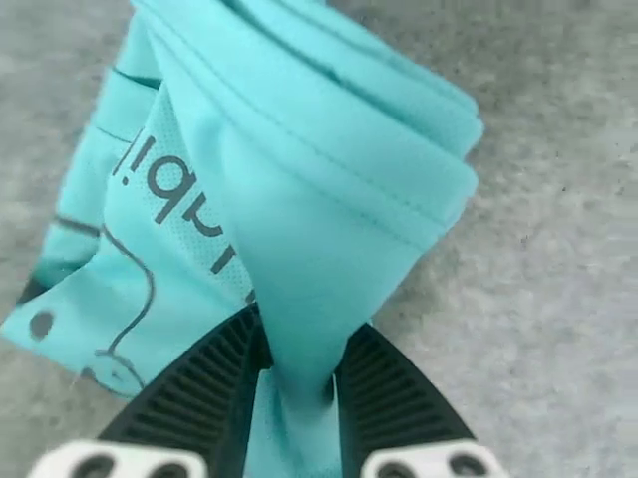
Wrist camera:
how far away is the spot at 521,327 from the camera in this shot
[a] 14.9 cm
[b] 21.3 cm

[b] 21.3 cm

how far away is the spot at 395,461 from the camera in this shot
[a] 11.3 cm
[b] 17.7 cm
[c] 27.7 cm
[d] 7.2 cm

[d] 7.2 cm

how far away is the spot at 506,174 from the camera in this shot
[a] 19.0 cm
[b] 8.7 cm

[a] 19.0 cm

